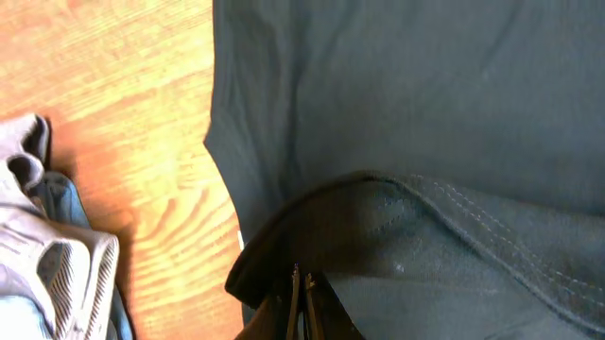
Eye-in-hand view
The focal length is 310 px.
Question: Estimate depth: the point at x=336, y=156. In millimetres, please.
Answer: 224 millimetres

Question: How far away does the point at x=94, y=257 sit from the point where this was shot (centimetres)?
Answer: 20.5 centimetres

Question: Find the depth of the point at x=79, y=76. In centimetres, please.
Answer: 25.6 centimetres

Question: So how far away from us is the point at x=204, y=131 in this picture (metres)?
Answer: 0.241 metres

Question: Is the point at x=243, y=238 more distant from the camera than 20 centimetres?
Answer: Yes

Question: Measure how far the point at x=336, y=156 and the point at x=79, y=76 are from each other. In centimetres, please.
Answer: 22.5 centimetres

